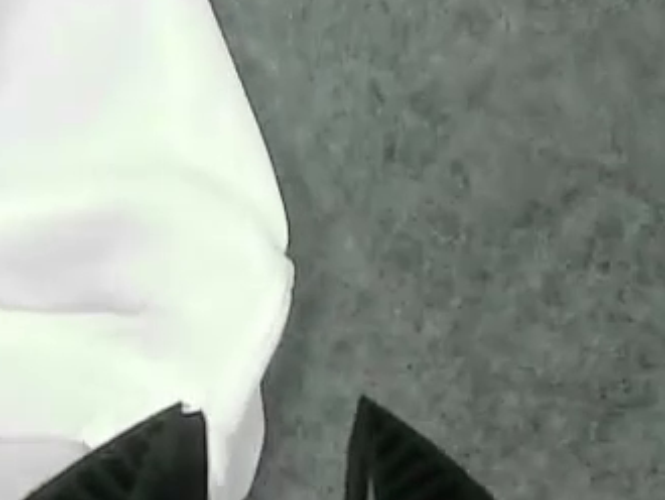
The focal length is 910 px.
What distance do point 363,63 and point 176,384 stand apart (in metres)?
0.085

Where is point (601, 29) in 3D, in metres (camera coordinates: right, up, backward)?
(0.063, 0.052, -0.228)

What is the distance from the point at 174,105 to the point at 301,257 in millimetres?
46

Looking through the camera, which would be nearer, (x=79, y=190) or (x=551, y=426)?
(x=79, y=190)

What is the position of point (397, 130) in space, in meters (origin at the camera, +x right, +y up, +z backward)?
(0.015, 0.028, -0.219)

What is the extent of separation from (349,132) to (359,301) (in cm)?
4.1

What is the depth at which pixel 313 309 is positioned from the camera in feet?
0.725

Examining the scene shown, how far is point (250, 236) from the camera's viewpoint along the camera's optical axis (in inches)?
8.17

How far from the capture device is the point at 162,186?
203 millimetres

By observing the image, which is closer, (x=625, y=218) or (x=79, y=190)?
(x=79, y=190)

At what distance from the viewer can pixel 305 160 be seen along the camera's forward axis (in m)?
0.215

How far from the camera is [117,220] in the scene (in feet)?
0.657

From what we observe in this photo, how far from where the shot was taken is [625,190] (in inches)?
9.28

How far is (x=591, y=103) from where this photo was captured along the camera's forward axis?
0.754 feet

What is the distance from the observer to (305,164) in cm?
21.5

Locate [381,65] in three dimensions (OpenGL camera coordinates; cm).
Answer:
(1.1, 4.2, -21.6)

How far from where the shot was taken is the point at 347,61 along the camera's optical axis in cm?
21.4

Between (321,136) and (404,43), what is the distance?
0.093ft

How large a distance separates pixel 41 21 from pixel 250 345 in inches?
3.26

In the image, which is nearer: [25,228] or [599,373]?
[25,228]

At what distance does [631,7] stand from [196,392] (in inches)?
5.40
